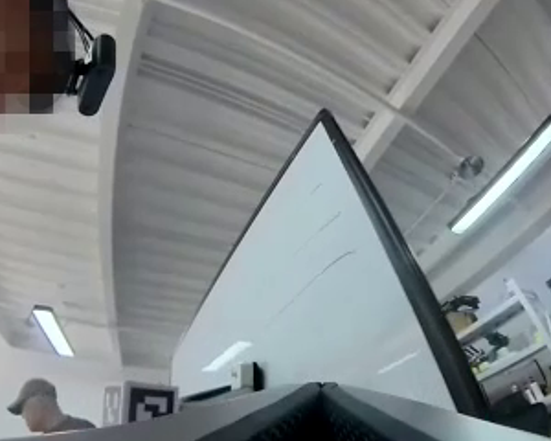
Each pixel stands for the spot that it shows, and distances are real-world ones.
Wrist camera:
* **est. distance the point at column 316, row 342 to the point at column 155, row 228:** 2.32 meters.
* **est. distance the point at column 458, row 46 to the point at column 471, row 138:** 0.97 meters.
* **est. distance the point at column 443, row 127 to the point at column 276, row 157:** 1.40 meters.
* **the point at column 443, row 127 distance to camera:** 1.99 meters.
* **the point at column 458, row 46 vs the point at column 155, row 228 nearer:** The point at column 458, row 46.
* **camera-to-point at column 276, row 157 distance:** 2.05 meters.
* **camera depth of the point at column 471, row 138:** 2.08 meters.
